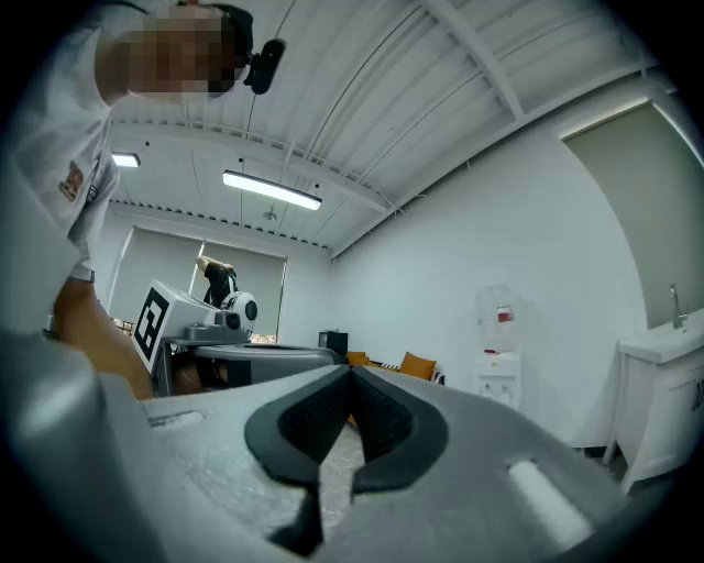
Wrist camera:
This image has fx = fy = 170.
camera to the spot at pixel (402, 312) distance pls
I'd say 1.95 m.
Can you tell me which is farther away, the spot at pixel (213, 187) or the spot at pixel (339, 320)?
The spot at pixel (339, 320) sits farther back.
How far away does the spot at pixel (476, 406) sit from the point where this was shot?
It's about 0.05 m away.
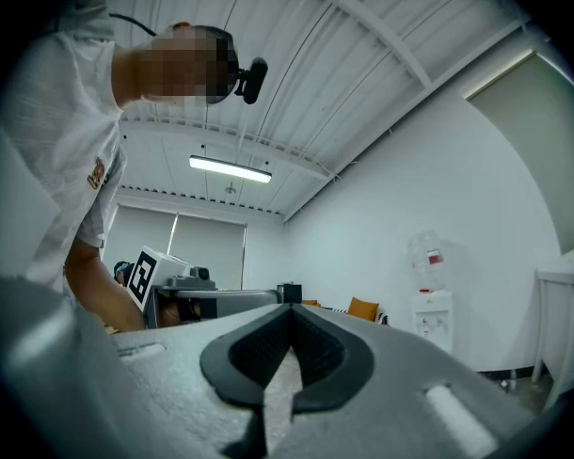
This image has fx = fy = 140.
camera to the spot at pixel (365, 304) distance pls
I'd say 1.35 m.
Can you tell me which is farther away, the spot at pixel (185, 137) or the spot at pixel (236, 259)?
The spot at pixel (236, 259) sits farther back.
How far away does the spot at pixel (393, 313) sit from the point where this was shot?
It's about 1.10 m away.
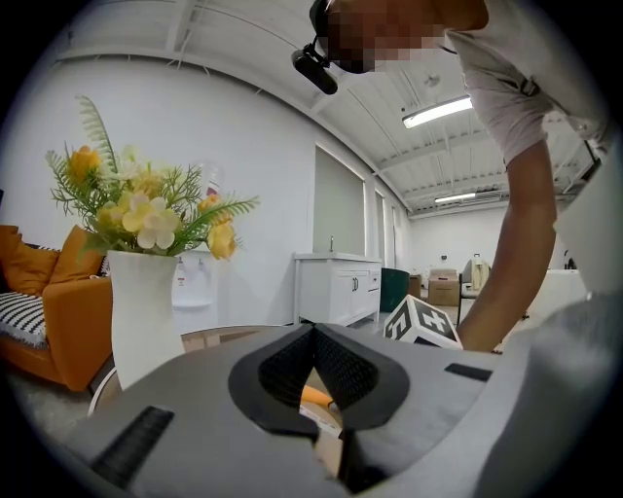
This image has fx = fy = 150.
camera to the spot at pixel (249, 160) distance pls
I'd say 1.23 m.
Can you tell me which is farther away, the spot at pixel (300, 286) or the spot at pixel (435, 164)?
The spot at pixel (435, 164) sits farther back.
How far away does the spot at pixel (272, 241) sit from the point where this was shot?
It's about 1.35 m away.
